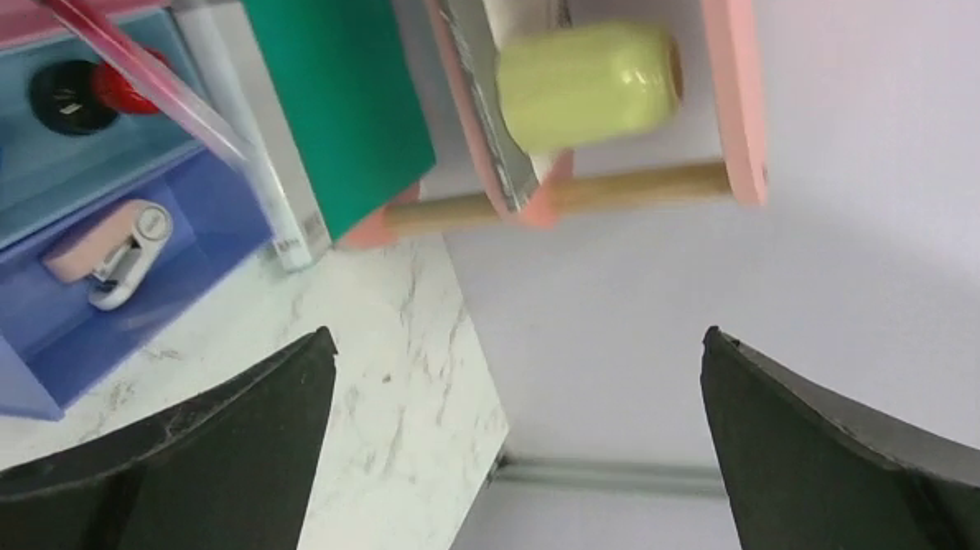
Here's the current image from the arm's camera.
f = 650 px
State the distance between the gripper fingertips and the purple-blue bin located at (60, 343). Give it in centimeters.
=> I'd put it at 32.6cm.
